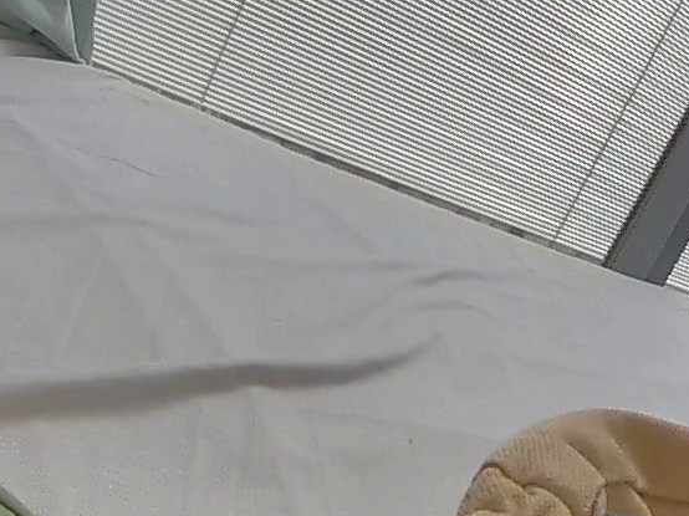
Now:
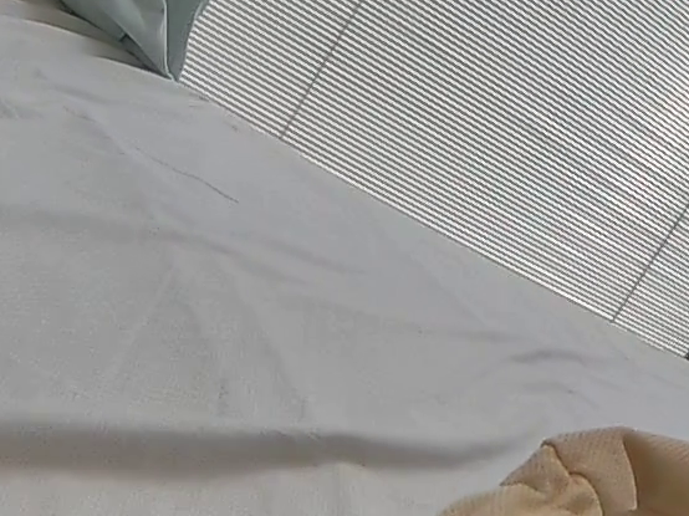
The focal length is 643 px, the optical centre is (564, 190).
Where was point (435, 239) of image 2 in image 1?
[345, 180]
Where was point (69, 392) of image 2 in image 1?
[33, 360]
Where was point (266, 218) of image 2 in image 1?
[181, 186]
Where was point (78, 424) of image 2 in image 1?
[44, 382]
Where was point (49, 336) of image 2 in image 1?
[11, 319]
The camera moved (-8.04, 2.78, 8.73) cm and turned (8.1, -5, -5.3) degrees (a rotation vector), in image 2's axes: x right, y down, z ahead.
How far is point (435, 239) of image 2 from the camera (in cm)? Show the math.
Same point in image 1: (345, 180)
Lens distortion: too large to triangulate
Depth: about 98.3 cm
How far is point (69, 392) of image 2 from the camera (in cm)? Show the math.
Same point in image 1: (33, 360)
Lens distortion: too large to triangulate
Depth: about 26.2 cm
